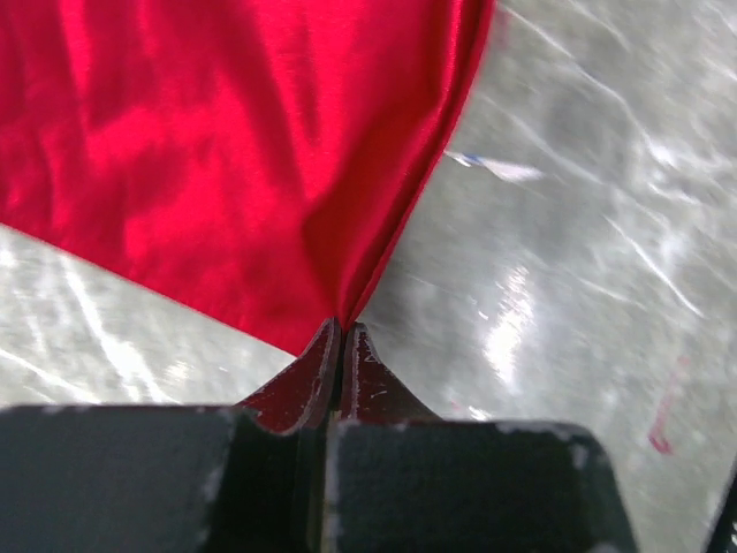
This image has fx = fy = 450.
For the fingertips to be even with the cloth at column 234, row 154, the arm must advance 0.070 meters.
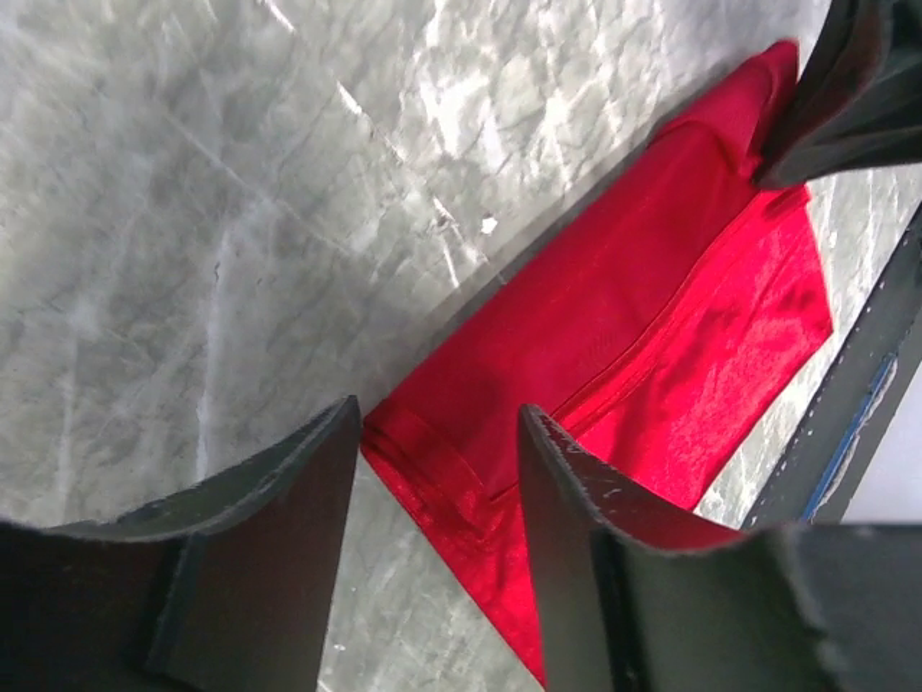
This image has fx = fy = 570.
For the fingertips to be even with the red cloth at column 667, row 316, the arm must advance 0.071 meters.
